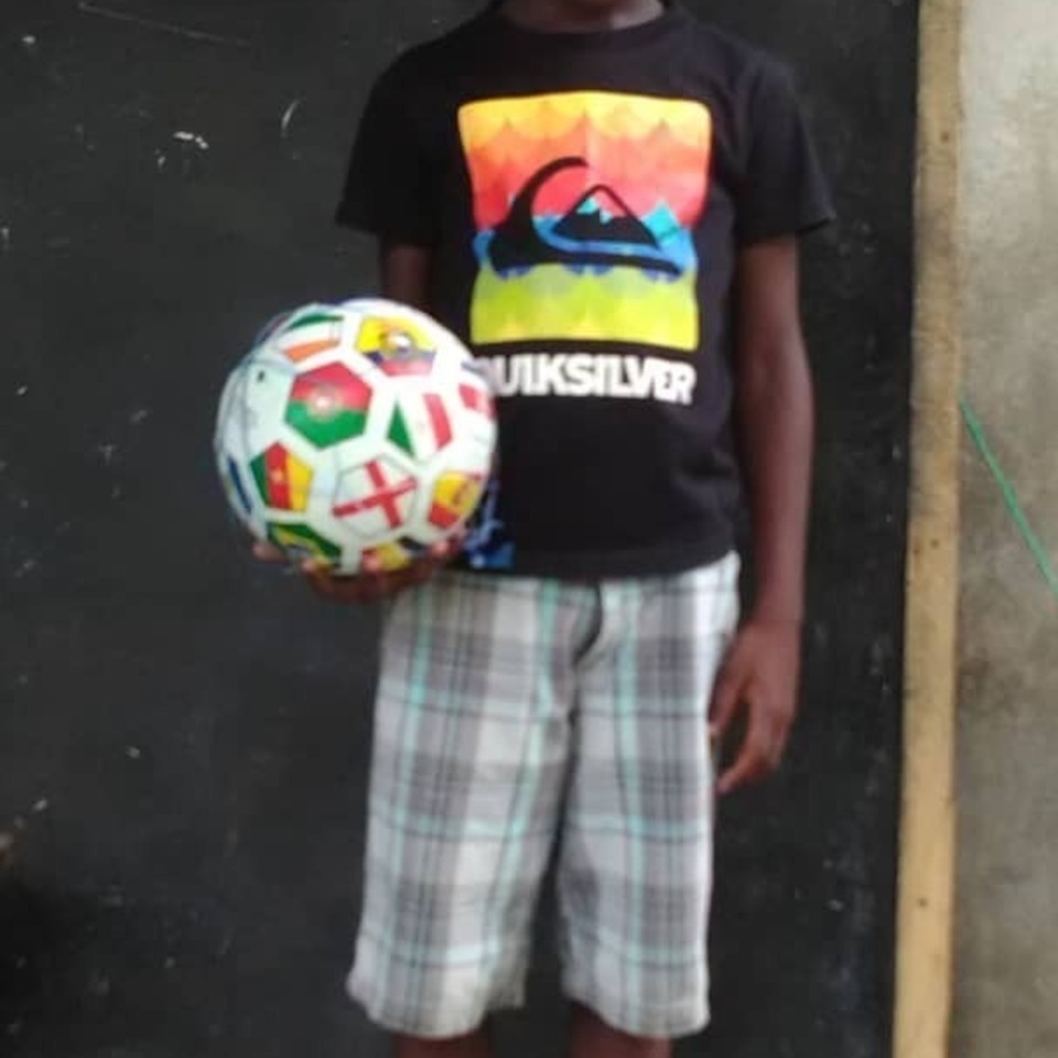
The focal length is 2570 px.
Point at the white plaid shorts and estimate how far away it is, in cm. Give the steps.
Pixel: (537, 780)
Edge pixels: (467, 1032), (593, 585)
Apparent span = √((593 − 467)² + (1032 − 585)²) = 464 px
Physical span ≈ 35.0 cm
Distance = focal length × physical span / apparent span = 2570 × 35.0 / 464 = 193.9 cm
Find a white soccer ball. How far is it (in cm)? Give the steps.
Pixel: (356, 434)
Edge pixels: (217, 467), (493, 403)
Apparent span = √((493 − 217)² + (467 − 403)²) = 283 px
Physical span ≈ 20.0 cm
Distance = focal length × physical span / apparent span = 2570 × 20.0 / 283 = 181.6 cm
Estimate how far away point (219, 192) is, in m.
2.376
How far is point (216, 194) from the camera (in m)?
2.376
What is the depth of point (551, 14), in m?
1.958
